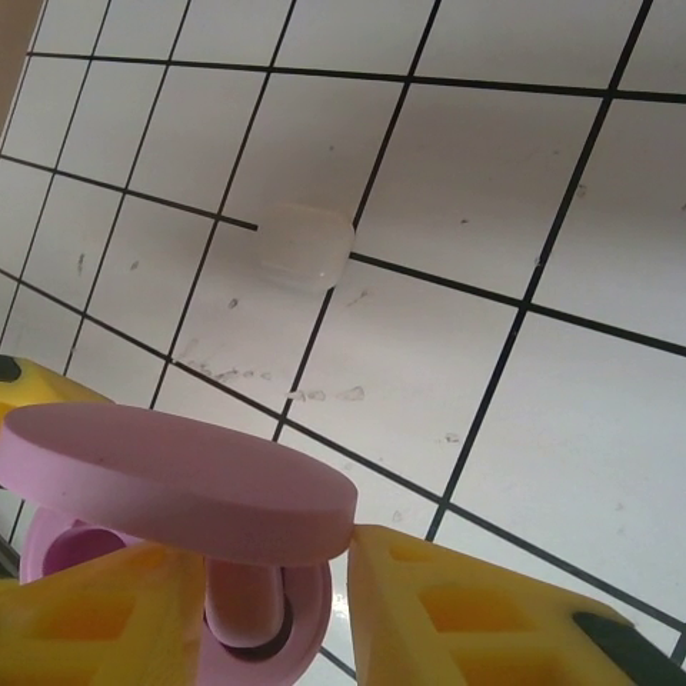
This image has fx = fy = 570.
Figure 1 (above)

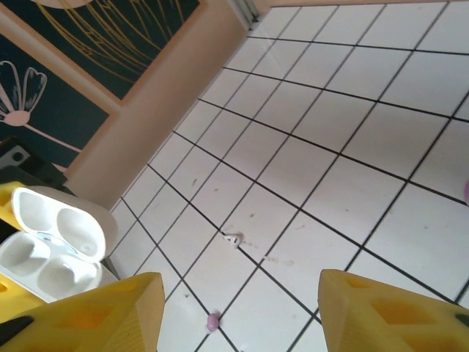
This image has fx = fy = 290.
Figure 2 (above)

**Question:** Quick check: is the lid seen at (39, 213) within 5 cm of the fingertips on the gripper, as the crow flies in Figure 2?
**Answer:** nope

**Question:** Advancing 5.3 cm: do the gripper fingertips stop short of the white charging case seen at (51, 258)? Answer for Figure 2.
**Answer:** nope

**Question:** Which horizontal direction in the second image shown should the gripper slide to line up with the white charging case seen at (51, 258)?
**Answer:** left

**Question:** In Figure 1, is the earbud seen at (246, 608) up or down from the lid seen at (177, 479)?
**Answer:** down

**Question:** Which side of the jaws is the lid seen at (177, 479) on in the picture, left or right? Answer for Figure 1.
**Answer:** left

